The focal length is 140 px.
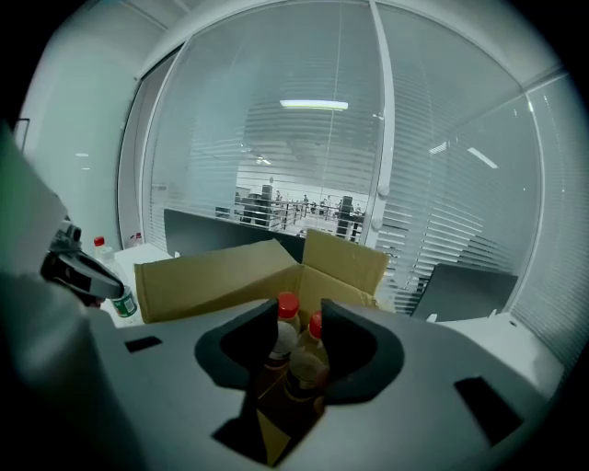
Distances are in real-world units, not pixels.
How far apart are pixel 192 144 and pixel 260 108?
368 mm

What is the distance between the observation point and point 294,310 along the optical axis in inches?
6.47

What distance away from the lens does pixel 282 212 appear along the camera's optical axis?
1.537 ft

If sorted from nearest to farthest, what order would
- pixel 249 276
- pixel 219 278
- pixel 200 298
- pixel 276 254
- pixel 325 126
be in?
pixel 200 298, pixel 219 278, pixel 249 276, pixel 276 254, pixel 325 126

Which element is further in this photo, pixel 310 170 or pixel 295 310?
pixel 310 170

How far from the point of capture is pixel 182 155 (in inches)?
20.39

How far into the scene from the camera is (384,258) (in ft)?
0.690

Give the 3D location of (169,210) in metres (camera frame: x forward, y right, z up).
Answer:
(0.505, -0.584, 0.100)

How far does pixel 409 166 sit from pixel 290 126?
0.398m

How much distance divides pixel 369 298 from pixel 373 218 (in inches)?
9.00

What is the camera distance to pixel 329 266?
0.279 metres

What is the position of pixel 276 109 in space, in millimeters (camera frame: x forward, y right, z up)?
(392, -70, 434)

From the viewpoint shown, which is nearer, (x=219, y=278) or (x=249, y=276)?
(x=219, y=278)

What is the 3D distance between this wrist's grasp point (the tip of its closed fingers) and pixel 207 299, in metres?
0.135

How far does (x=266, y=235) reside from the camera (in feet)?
1.390

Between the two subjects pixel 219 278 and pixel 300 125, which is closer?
pixel 219 278

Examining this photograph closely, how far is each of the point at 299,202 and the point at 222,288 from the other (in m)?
0.341

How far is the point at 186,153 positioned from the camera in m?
0.511

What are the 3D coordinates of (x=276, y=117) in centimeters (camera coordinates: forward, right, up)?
(40.1, -6.9, 40.0)

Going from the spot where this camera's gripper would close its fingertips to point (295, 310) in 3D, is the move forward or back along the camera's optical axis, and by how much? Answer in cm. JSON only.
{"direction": "forward", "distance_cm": 6.0}

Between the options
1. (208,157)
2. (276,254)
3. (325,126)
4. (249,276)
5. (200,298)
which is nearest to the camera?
(200,298)

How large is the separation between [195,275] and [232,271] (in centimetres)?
6.1

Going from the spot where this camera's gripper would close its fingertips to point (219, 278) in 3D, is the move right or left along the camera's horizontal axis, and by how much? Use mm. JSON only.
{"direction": "left", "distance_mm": 116}

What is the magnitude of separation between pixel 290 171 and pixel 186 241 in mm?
526

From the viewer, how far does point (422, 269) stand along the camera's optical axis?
361mm

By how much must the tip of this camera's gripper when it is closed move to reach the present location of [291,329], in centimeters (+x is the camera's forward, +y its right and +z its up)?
(6.3, 0.0, -8.4)

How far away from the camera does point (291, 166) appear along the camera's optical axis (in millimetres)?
431
